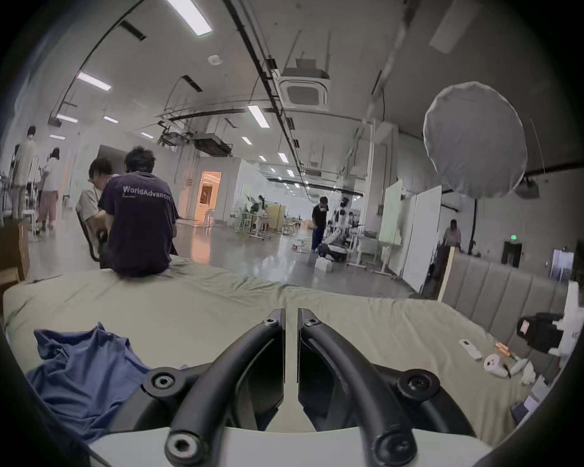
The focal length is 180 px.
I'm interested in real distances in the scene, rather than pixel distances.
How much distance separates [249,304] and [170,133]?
24.681 feet

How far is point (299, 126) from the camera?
609.7cm

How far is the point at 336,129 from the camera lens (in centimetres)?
581.4

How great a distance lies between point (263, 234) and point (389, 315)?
5.617 meters

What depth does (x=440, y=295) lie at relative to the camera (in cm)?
89.6

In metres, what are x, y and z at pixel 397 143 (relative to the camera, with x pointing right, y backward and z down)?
(3.767, -5.065, -3.234)

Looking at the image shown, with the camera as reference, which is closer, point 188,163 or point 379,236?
point 379,236

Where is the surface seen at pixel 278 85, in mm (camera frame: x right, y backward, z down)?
(-239, -2489, -2713)

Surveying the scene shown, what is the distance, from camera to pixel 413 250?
9.095ft

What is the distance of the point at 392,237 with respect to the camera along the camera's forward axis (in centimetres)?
343.7

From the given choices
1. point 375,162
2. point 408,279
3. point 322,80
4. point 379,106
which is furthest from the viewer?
point 375,162

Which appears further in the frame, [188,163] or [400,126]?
[188,163]

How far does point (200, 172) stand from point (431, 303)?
8.093 metres

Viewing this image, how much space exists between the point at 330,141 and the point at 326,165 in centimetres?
106.6

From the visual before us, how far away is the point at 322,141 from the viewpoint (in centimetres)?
653.0

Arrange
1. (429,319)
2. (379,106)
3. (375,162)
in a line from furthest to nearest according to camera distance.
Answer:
(375,162), (379,106), (429,319)

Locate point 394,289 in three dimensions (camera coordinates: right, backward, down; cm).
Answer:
(172.3, -255.1, 93.3)

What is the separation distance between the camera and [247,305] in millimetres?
650

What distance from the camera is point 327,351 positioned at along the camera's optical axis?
6.4 centimetres

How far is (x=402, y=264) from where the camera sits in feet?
10.271

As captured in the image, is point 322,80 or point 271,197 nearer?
point 322,80

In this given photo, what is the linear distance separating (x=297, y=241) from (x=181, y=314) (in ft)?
17.932

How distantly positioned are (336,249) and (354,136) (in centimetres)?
468.5
